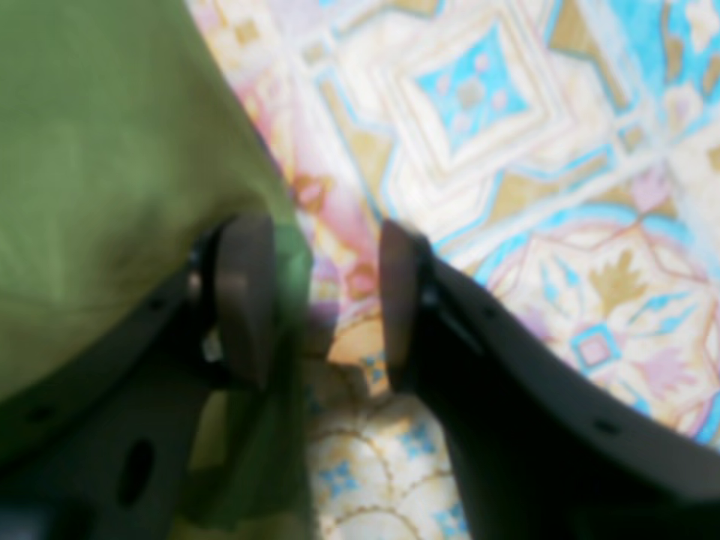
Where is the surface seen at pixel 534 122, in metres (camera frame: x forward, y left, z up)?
(0.132, -0.053, 0.045)

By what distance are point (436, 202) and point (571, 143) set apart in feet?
0.144

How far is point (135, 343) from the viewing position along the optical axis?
0.069 meters

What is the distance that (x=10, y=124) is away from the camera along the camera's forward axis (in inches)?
5.09

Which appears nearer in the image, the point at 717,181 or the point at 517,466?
the point at 517,466

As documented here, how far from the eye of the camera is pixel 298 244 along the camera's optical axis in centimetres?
13.2

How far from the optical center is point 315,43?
13.1 centimetres

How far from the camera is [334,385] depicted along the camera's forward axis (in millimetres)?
135

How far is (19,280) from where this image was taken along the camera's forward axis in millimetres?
132

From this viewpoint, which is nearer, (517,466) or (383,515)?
(517,466)

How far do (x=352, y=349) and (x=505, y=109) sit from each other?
8.9cm

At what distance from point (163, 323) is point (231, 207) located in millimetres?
65

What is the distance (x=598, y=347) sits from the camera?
0.134 m

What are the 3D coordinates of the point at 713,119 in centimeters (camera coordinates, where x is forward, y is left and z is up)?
(13.2, -10.5, 4.5)

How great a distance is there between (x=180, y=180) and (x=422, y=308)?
0.308 feet

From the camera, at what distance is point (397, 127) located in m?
0.132

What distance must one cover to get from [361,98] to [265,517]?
13.7 centimetres

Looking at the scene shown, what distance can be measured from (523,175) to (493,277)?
0.108ft

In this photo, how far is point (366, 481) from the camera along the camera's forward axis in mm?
136

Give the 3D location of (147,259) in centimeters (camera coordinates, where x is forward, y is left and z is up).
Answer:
(13.1, 7.1, 0.4)

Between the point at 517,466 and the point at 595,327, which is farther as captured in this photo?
the point at 595,327
